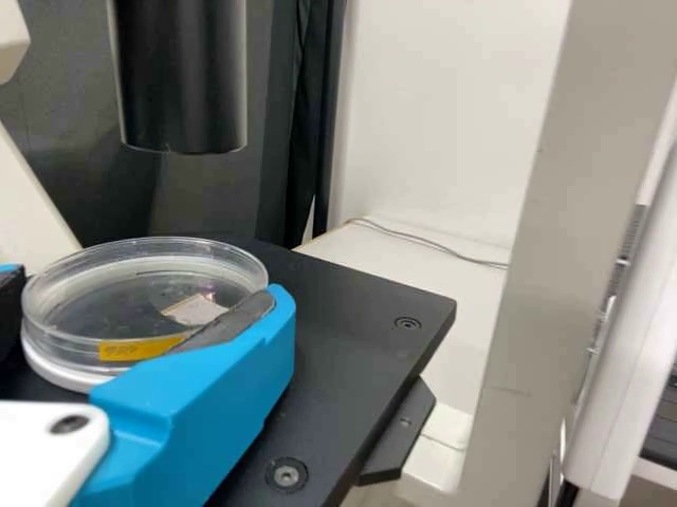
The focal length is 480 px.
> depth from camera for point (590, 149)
approximately 0.112 meters
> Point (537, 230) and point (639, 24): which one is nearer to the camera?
point (639, 24)
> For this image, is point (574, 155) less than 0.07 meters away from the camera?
no
